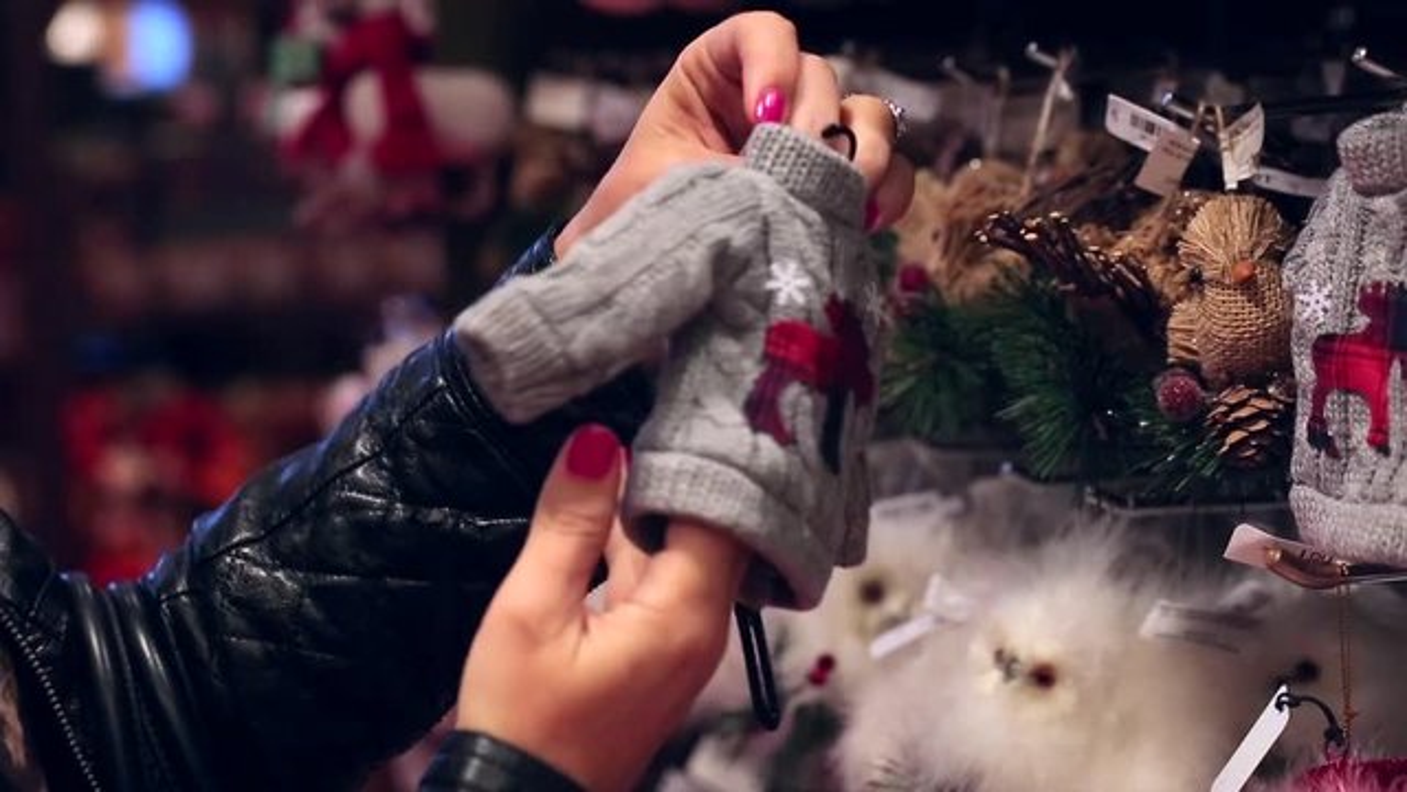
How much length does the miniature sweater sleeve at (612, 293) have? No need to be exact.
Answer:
0.09 metres
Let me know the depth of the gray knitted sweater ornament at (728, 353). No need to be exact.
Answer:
0.84 metres
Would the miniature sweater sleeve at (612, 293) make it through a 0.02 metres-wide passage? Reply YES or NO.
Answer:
NO
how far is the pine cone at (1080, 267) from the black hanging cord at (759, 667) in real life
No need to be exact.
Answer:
0.19 metres
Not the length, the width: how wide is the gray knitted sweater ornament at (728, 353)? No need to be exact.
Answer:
0.12 metres
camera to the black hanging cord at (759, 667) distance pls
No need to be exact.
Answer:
0.93 metres
